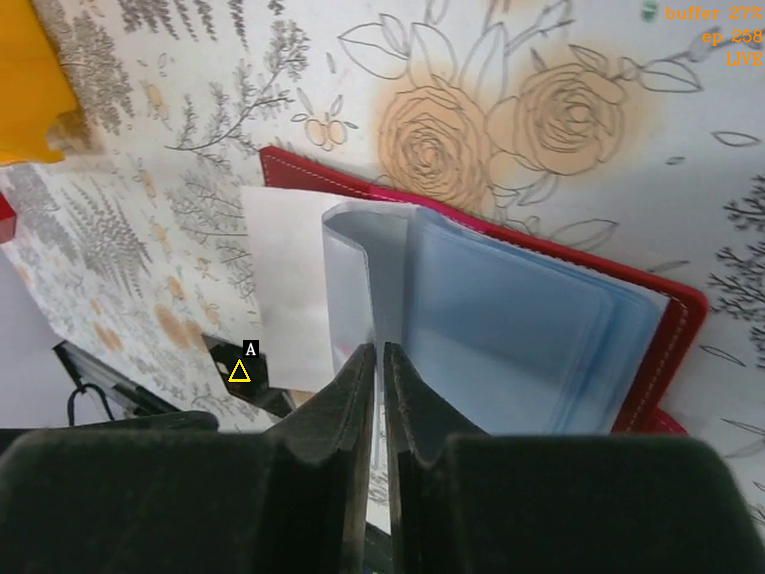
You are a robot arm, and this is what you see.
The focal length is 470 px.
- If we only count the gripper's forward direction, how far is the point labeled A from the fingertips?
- 8.1 centimetres
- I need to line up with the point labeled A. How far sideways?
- 9.5 centimetres left
